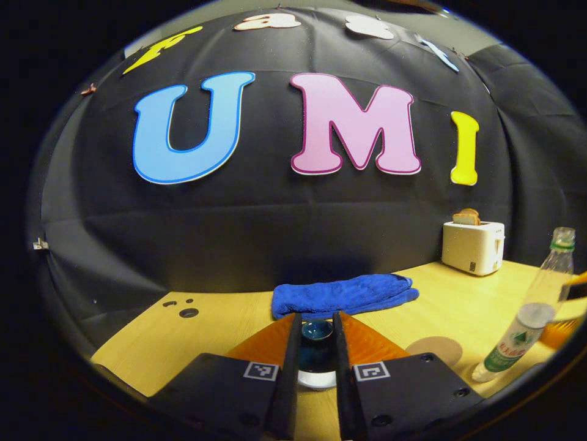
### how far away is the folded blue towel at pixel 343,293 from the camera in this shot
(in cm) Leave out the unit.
46.3

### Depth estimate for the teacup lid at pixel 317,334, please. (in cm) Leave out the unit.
11.1

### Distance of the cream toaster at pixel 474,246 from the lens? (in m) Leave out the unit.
0.383

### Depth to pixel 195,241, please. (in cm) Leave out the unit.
45.7

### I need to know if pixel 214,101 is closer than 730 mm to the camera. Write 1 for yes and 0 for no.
1

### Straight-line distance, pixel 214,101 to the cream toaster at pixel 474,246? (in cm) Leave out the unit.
81.1

